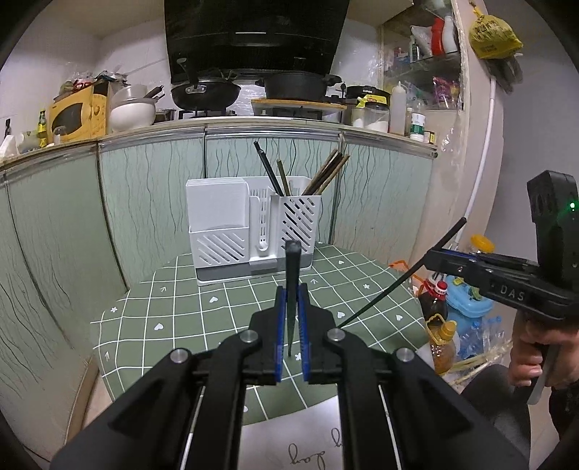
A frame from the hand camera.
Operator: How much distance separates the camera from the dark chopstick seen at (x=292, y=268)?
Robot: I'd say 10.2 cm.
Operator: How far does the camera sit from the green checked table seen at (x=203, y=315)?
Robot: Estimated at 32.6 cm.
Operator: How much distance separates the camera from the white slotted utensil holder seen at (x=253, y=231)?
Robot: It's about 39.3 cm away.
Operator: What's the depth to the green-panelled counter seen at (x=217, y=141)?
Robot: Approximately 63.6 cm.
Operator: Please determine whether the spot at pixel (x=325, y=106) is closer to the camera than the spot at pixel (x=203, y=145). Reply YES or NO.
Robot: NO
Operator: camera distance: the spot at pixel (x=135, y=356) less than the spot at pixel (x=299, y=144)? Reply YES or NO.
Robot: YES
